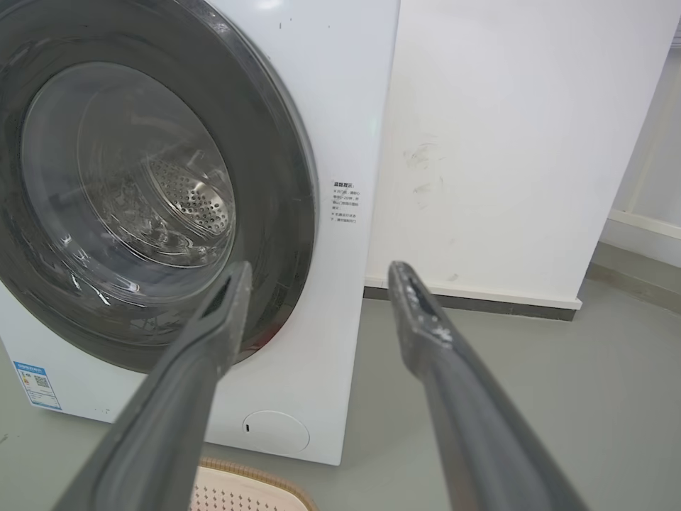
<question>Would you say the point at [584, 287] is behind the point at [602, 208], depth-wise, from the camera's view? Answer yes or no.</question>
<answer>yes</answer>
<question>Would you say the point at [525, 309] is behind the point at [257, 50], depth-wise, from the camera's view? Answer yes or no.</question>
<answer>yes</answer>
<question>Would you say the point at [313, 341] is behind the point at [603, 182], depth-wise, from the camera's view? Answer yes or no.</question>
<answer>no</answer>
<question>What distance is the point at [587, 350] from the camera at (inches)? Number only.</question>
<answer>39.3</answer>
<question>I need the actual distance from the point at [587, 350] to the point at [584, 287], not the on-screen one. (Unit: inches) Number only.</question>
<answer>16.6</answer>
